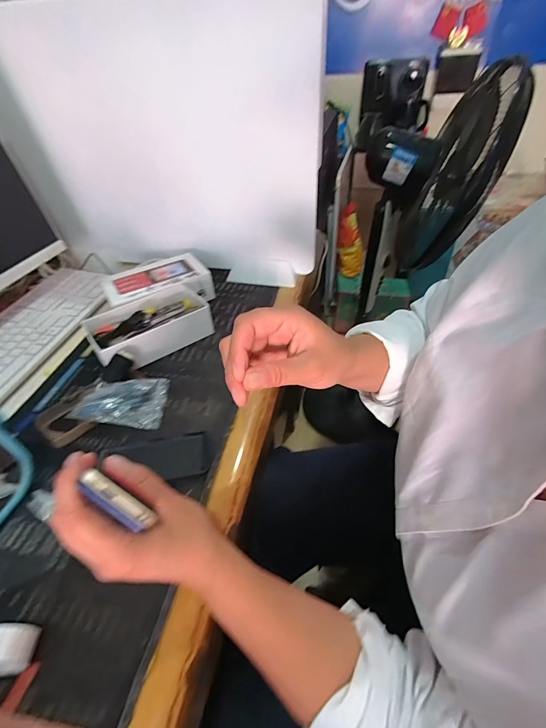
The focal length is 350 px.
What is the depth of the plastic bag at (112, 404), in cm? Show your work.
Opposite edges: (69, 411), (160, 424)
True size ≈ 11.8 cm
Apparent size = sqrt((160 - 69)^2 + (424 - 411)^2) = 92 px
Depth = focal length * true size / apparent size = 350 * 11.8 / 92 = 44.9 cm
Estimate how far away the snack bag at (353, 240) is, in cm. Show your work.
Opposite edges: (348, 203), (352, 278)
True size ≈ 36.9 cm
Apparent size = sqrt((352 - 348)^2 + (278 - 203)^2) = 75 px
Depth = focal length * true size / apparent size = 350 * 36.9 / 75 = 172.2 cm
